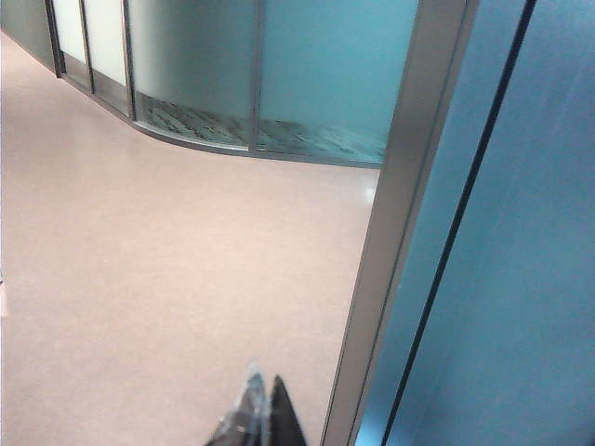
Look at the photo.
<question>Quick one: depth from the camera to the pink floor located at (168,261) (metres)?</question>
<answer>1.559 m</answer>
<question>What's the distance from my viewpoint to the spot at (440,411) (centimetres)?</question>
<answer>33.6 cm</answer>
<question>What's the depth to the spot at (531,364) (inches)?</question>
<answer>12.6 in</answer>
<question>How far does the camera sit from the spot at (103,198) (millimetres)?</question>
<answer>1882 mm</answer>
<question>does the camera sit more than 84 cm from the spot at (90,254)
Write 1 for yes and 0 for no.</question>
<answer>1</answer>
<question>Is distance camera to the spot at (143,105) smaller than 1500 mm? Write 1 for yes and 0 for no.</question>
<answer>0</answer>
